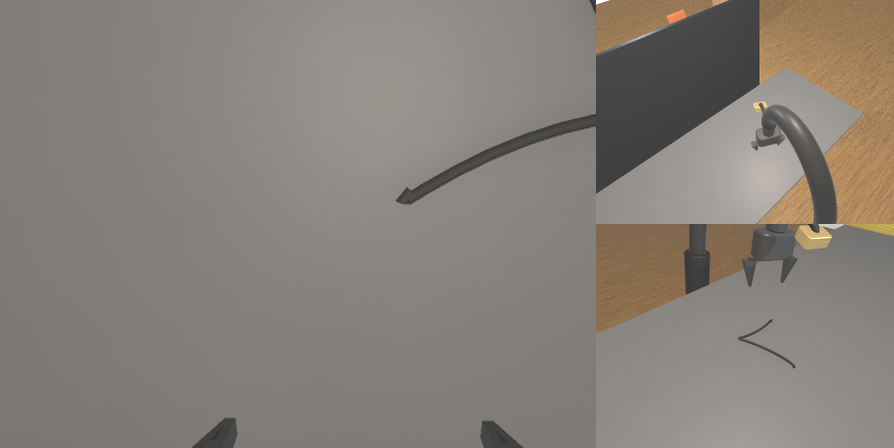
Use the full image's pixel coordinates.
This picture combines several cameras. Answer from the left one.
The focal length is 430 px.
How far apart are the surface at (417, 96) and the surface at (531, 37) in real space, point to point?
Around 5 cm.
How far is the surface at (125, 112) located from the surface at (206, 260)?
Around 7 cm.
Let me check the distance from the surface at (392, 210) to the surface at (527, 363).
Around 10 cm.
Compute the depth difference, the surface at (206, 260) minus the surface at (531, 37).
Around 4 cm.
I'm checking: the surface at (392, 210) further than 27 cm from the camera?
No.
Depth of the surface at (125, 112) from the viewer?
Around 20 cm.
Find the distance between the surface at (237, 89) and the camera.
Around 19 cm.
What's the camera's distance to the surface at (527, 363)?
Around 20 cm.
